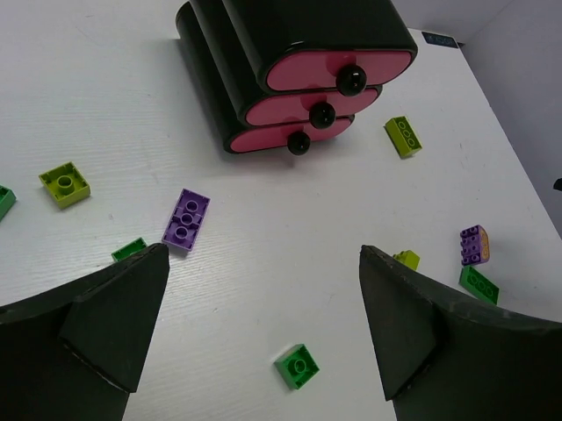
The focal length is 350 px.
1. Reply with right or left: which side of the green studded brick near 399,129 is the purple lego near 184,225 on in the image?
Left.
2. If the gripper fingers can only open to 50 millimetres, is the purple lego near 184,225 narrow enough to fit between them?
Yep.
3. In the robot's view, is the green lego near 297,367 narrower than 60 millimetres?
Yep.
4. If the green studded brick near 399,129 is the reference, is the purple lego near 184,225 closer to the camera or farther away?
Closer.
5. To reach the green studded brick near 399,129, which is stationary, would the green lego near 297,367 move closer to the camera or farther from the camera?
Farther.
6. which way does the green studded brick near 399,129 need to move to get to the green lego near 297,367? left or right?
Left.
